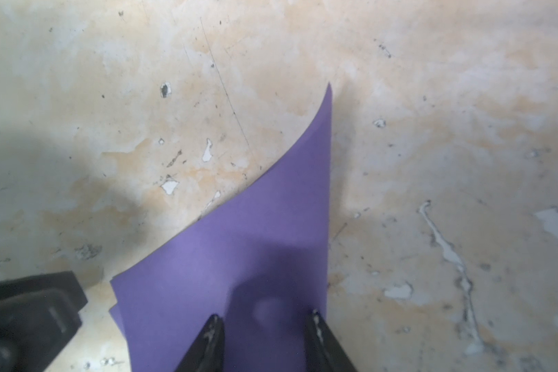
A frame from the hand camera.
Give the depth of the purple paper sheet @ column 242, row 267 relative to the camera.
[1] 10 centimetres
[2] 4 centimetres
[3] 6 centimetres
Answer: 1
